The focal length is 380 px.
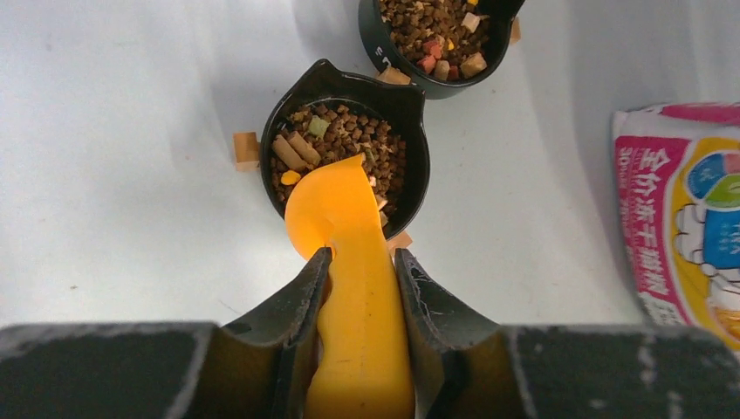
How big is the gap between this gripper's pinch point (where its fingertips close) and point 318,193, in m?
0.049

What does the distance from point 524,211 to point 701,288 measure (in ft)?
0.533

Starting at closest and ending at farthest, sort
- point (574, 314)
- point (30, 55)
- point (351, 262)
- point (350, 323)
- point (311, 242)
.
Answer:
point (350, 323), point (351, 262), point (311, 242), point (30, 55), point (574, 314)

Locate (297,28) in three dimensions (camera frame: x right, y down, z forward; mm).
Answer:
(-63, -152, 313)

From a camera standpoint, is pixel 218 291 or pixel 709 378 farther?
pixel 218 291

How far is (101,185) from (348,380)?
0.262 meters

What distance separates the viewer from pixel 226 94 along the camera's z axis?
292mm

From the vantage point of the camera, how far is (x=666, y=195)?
348 mm

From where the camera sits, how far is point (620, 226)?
432mm

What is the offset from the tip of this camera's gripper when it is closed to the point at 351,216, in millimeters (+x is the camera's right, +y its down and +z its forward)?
(-7, -15, 11)

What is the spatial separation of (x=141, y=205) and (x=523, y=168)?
1.134ft

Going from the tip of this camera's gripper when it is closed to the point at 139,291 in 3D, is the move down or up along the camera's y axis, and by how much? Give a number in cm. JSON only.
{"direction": "down", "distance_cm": 4.1}

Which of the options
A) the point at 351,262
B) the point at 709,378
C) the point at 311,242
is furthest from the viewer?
the point at 311,242

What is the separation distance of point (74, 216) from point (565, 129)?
45.3cm

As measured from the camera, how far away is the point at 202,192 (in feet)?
0.928

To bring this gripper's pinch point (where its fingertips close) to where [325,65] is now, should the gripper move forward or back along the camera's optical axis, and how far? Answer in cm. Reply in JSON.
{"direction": "forward", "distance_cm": 9.3}

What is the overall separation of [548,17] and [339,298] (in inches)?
16.93

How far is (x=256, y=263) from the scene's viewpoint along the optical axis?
0.967ft

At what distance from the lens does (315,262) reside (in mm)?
124

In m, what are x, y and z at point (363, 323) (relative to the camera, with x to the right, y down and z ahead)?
(-0.003, 0.030, 0.100)

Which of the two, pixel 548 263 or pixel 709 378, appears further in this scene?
pixel 548 263

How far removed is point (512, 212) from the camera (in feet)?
1.248

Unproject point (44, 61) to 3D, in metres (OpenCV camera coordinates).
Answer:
(-0.223, -0.101, 0.253)

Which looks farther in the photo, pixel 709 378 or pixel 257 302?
pixel 257 302

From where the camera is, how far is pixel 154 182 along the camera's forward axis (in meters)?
0.272

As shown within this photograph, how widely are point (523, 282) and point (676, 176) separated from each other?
0.554 feet

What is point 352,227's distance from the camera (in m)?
0.152
